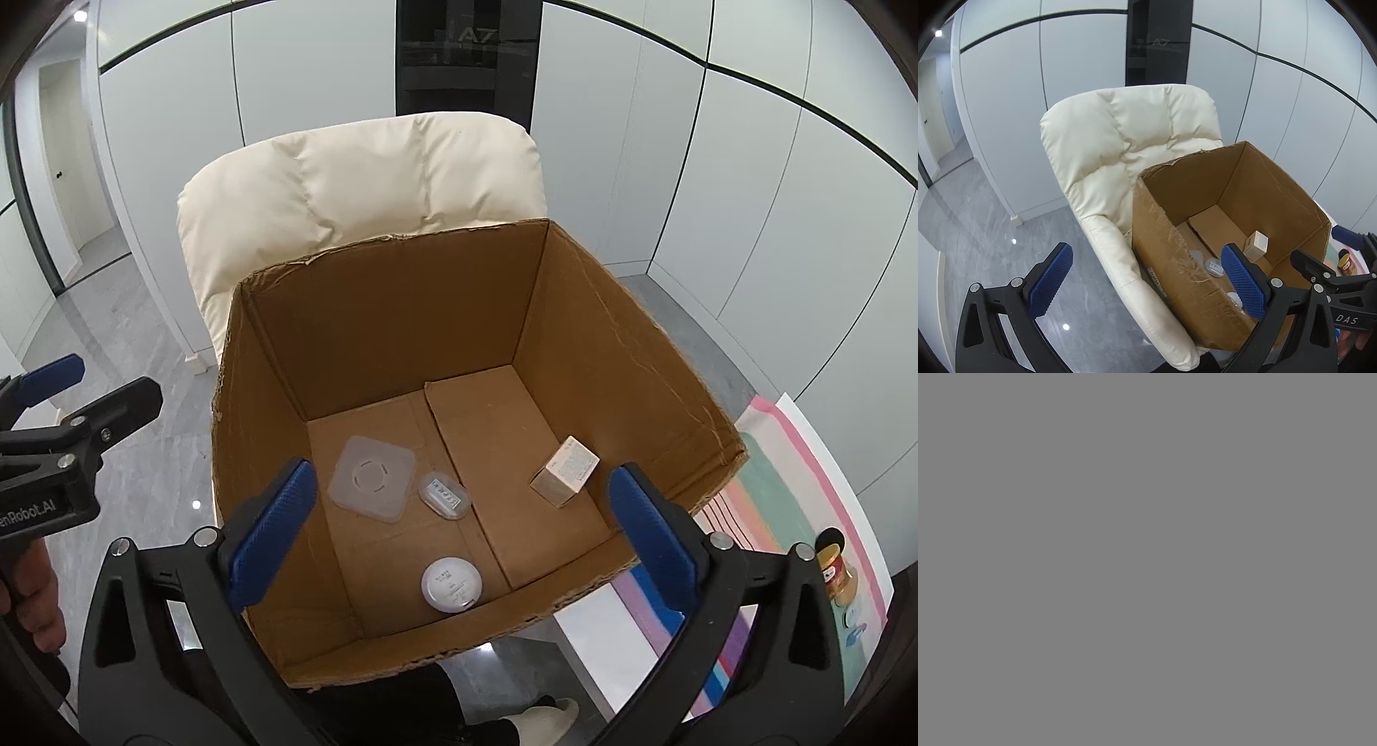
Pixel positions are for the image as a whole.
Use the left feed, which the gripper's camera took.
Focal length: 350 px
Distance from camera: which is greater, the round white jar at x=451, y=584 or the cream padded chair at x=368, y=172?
The cream padded chair is deeper.
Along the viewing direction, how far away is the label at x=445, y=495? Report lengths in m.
It's about 0.335 meters away.
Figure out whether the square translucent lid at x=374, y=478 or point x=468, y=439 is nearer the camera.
The closer one is the square translucent lid at x=374, y=478.
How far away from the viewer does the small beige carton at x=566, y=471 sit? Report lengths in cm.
Maybe 32.3 centimeters.
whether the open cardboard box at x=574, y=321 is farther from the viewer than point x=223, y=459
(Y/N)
Y
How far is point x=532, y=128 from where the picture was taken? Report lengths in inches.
It's roughly 32.4 inches from the lens.
